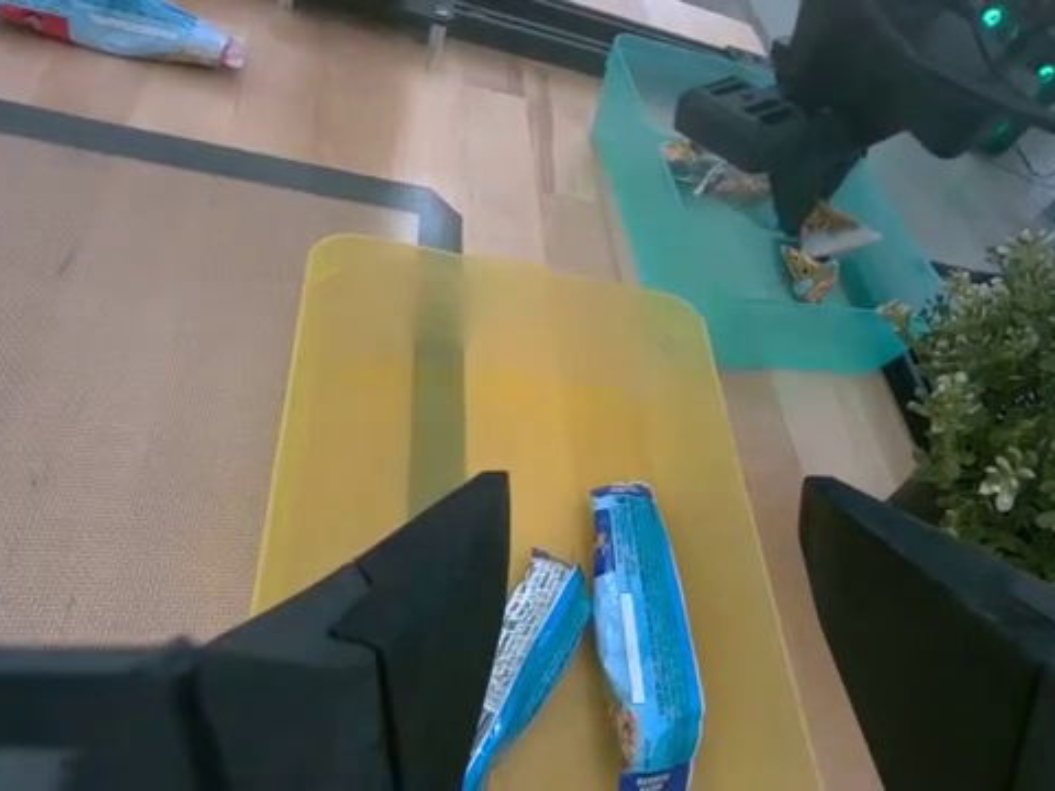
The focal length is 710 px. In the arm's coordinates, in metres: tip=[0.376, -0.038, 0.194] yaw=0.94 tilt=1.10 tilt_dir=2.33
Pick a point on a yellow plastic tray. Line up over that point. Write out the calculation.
Yellow plastic tray: pixel (524, 374)
Spot straight below the gripper: (426, 787)
Offset right in the picture ≈ 0.021 m
Offset up in the picture ≈ 0.200 m
Picture right, in the arm's axes = (cos(yaw), sin(yaw)) = (cos(0.94), sin(0.94)) = (0.590, 0.808)
Picture up, in the arm's axes = (-sin(yaw), cos(yaw)) = (-0.808, 0.590)
Move = offset right × picture right + offset up × picture up = 0.021 × (0.590, 0.808) + 0.200 × (-0.808, 0.590) = (-0.149, 0.135) m
Target = tip + move = (0.376, -0.038) + (-0.149, 0.135) = (0.227, 0.097) m
Distance to move = √((-0.149)² + 0.135²) = 0.201 m
Lined up before moving (within 0.02 m)? 0.201 ≥ 0.02, so no
